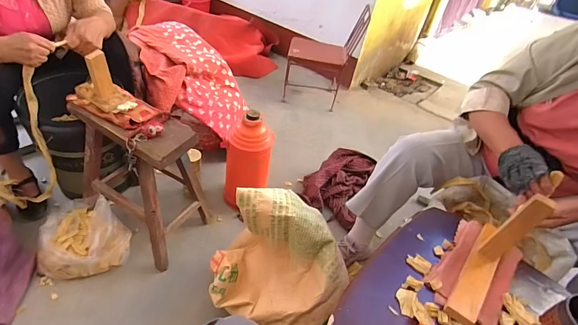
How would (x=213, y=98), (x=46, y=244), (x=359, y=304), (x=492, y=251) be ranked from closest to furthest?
(x=359, y=304)
(x=492, y=251)
(x=46, y=244)
(x=213, y=98)

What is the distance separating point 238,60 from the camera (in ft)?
6.612

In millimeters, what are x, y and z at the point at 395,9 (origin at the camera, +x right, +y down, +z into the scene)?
(625, -904, 2141)

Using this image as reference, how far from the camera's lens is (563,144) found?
893 mm

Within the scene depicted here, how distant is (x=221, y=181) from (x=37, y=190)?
66.9 cm

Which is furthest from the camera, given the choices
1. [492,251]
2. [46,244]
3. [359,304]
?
[46,244]

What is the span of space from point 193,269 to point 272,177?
0.559 meters

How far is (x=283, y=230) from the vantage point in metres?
0.817

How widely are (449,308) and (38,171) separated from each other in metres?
1.387

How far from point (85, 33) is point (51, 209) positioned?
618 millimetres

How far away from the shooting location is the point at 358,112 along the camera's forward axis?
1.994m

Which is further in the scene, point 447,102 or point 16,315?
point 447,102

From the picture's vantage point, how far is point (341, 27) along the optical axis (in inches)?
80.56

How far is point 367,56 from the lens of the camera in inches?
82.51

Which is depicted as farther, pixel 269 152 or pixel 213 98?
pixel 213 98

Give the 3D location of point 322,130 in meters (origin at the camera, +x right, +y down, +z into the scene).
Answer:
(0.159, -0.158, 1.738)

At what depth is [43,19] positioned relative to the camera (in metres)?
1.041

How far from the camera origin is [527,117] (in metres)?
0.923

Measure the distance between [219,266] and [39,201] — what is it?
0.716 m

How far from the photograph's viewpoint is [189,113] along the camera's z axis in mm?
1278

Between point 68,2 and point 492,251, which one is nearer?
point 492,251

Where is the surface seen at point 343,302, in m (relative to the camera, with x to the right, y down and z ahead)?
(0.094, 0.247, 0.596)

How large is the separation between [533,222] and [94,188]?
1.089m
